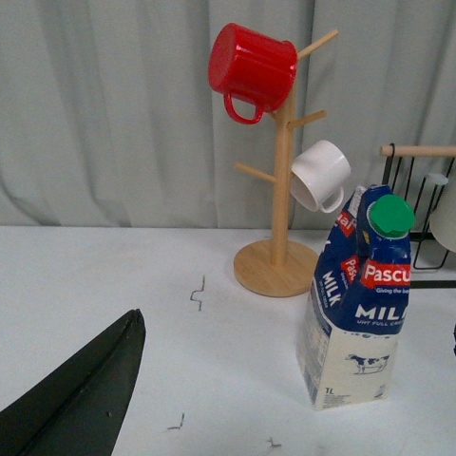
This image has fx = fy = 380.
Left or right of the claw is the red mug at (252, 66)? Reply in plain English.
Going by the photo, left.
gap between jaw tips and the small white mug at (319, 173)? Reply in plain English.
Around 0.39 m, I'd say.
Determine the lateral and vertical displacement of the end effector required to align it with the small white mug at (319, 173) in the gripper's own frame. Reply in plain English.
The gripper should go 0.07 m right and 0.10 m down.
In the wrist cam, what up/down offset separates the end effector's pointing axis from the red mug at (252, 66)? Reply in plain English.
0.03 m up in the tool frame.
